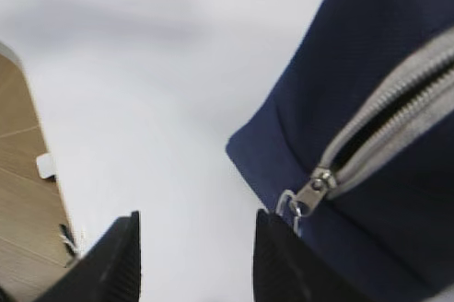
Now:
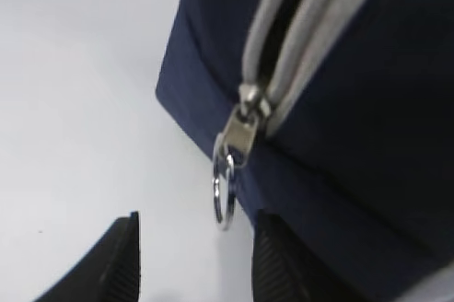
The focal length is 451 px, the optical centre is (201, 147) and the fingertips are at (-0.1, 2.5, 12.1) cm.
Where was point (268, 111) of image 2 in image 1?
[334, 185]
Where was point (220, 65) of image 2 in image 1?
[302, 150]
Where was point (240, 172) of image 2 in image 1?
[303, 219]
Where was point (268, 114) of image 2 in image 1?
[333, 187]
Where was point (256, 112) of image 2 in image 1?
[326, 185]
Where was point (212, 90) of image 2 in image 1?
[290, 164]
